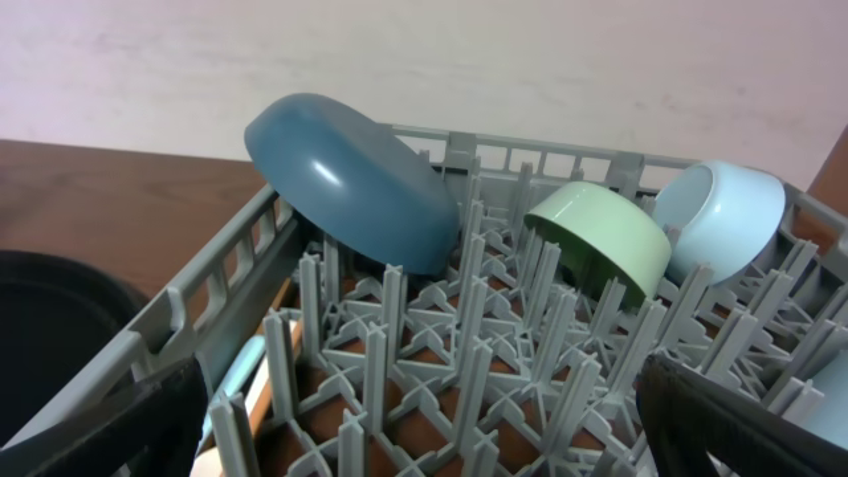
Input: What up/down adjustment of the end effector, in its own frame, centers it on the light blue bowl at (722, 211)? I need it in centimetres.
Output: 5.1 down
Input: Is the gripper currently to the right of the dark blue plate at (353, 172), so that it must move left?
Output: Yes.
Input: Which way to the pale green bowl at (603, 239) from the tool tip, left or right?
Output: right
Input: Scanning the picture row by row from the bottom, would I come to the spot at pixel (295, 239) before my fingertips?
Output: No.
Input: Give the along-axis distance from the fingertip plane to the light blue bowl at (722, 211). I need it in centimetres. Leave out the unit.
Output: 24.7
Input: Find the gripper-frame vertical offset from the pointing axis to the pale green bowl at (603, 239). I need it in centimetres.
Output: 5.3 down
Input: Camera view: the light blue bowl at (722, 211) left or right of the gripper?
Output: right
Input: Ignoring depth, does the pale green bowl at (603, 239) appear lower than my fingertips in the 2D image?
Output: No.
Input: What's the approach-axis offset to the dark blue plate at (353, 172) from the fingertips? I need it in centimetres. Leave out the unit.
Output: 20.3
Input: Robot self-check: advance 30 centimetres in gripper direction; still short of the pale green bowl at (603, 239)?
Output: No.
